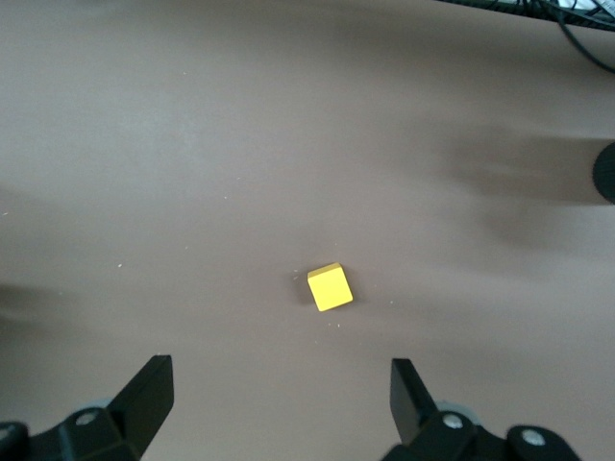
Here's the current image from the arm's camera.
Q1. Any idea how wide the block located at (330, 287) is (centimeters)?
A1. 5.2 cm.

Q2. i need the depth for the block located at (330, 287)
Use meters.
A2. 0.507 m.

